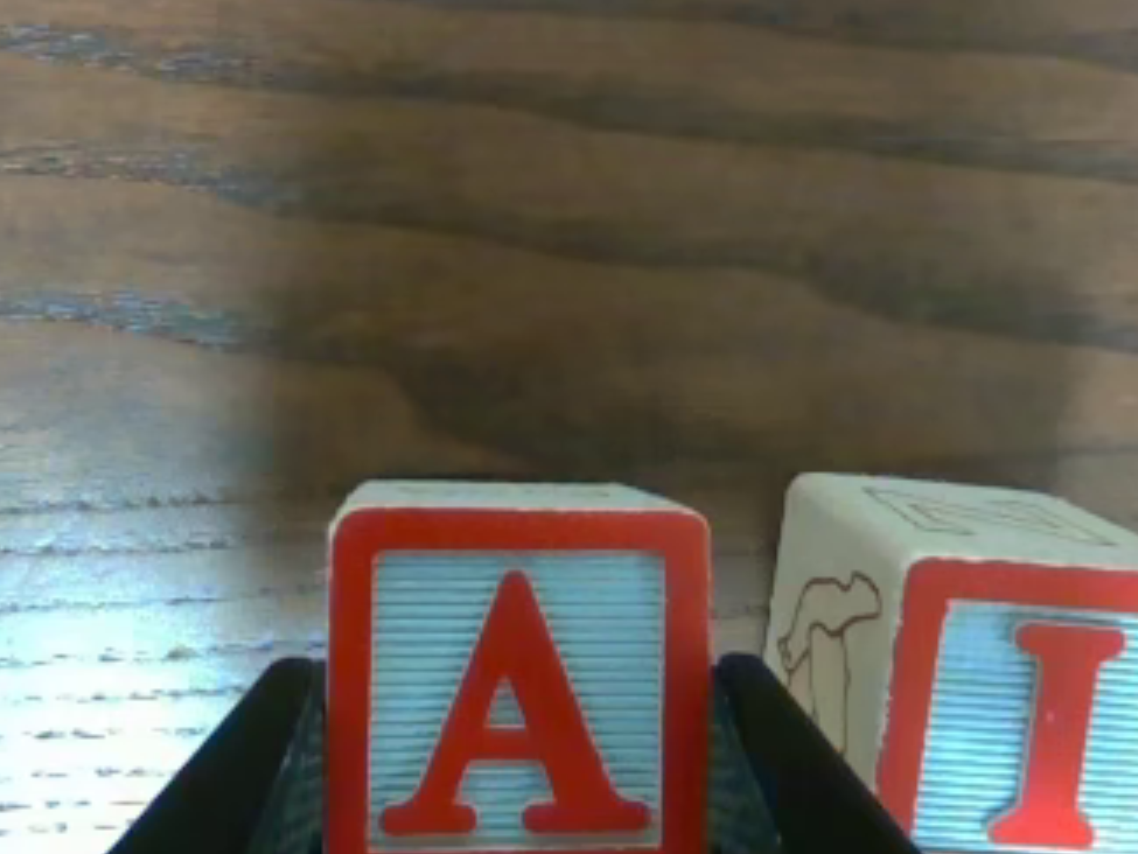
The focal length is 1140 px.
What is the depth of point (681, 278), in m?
0.12
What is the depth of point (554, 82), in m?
0.12
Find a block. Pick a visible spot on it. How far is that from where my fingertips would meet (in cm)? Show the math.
Where the fingertips would meet: pixel (494, 722), depth ≈ 9.5 cm
Block: pixel (516, 600), depth ≈ 8.5 cm
Ahead = object depth − fingertip depth = 8.5 − 9.5 = -1.0 cm
Right of the fingertips ≈ 0.2 cm
Down from the fingertips ≈ -1.3 cm
Straight-line distance = √(ahead² + right² + down²) = √((-1.0)² + 0.2² + (-1.3)²) = 1.7 cm
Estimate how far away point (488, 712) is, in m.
0.08
